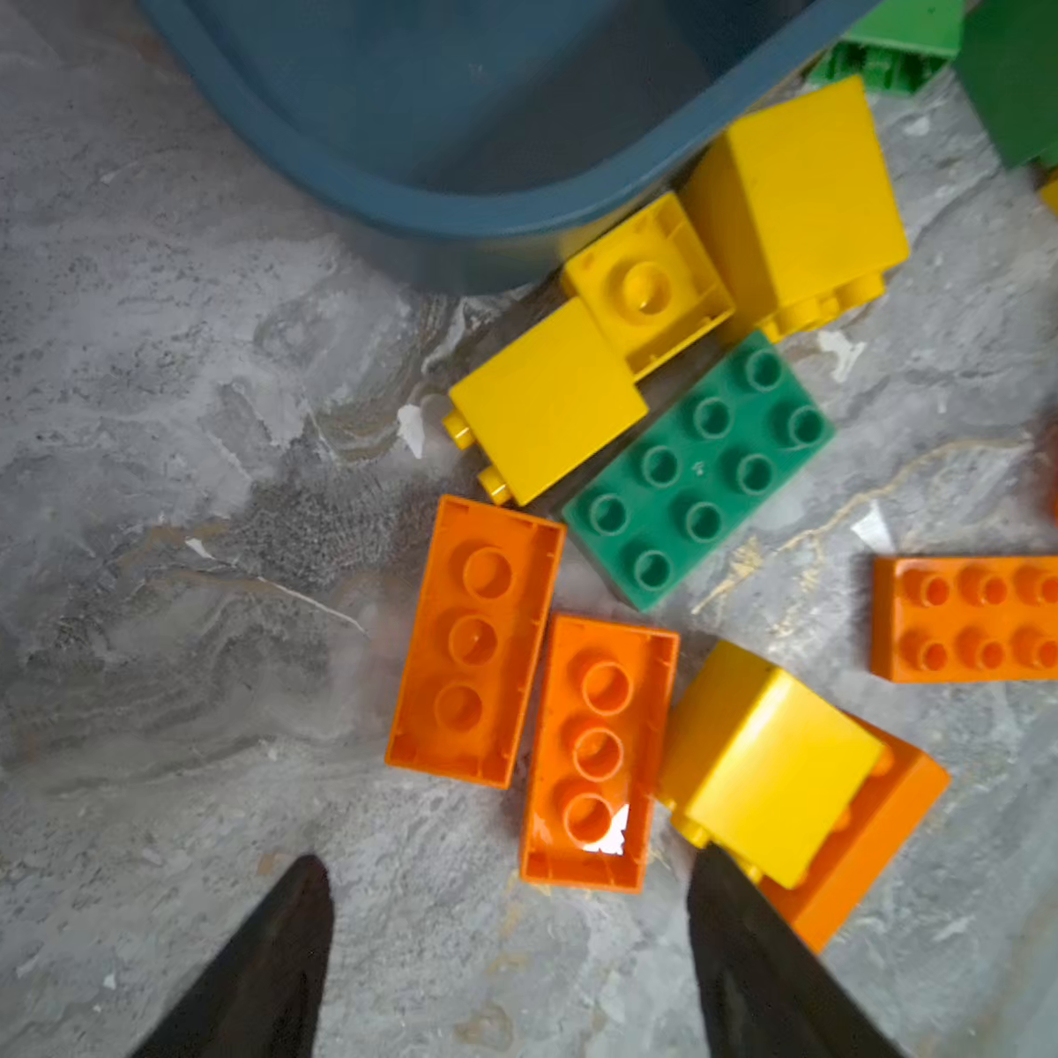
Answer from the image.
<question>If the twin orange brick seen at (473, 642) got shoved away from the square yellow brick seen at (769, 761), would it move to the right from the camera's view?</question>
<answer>No</answer>
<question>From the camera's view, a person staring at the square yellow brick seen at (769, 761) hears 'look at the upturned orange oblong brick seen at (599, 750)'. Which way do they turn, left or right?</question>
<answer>Left</answer>
